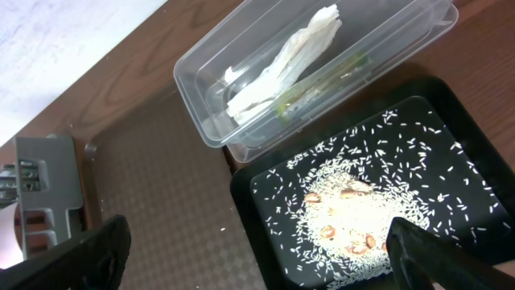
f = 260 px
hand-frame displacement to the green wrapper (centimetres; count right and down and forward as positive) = +7.5, -0.5, +24.9
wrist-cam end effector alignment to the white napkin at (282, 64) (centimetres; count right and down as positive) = +3.5, -2.1
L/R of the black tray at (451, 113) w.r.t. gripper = right
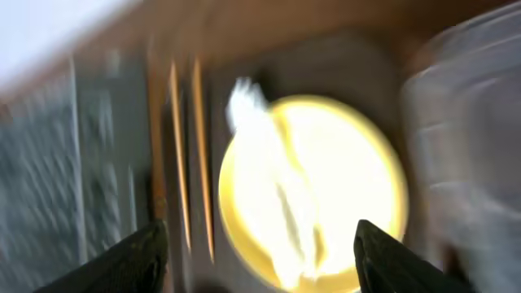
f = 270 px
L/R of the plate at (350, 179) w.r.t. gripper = right
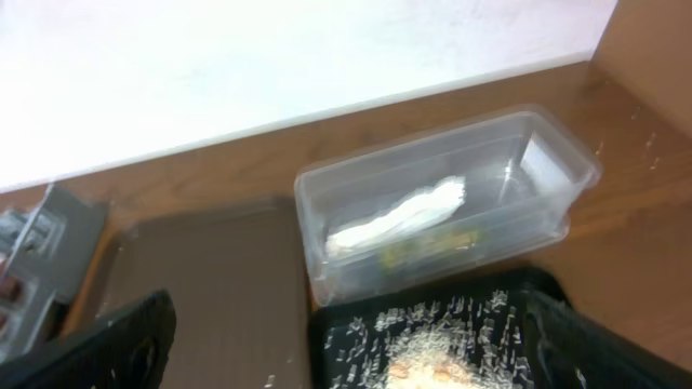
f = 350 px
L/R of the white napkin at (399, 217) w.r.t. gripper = right
